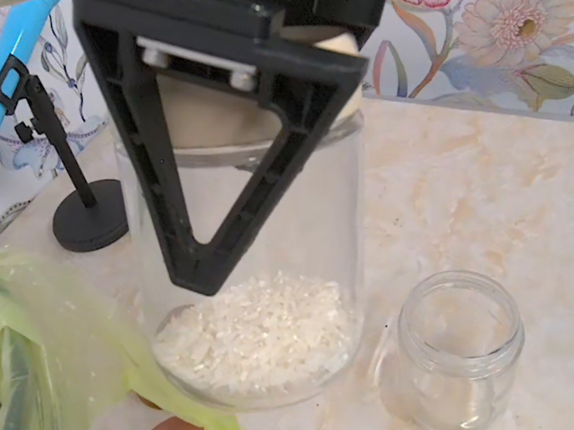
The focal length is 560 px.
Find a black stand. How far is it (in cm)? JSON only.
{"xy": [89, 218], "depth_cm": 69.4}
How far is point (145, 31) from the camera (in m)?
0.12
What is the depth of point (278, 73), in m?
0.12
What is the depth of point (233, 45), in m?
0.11
